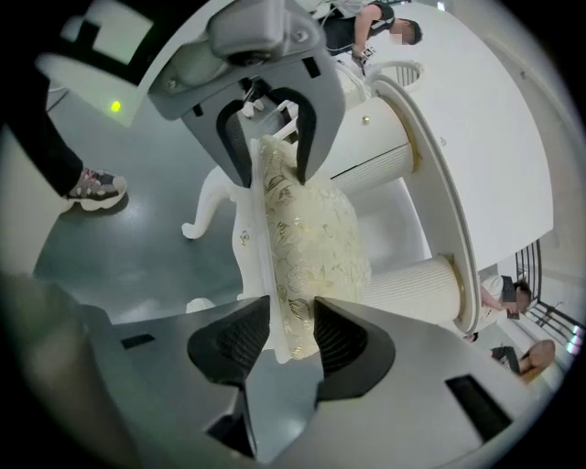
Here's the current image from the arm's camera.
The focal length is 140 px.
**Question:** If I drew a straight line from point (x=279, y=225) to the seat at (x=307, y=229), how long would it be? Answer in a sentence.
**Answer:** That's roughly 1.0 inches.

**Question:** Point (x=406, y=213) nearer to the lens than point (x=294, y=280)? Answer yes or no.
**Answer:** No

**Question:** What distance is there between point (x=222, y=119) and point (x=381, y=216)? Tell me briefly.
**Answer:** 40.8 inches or so.

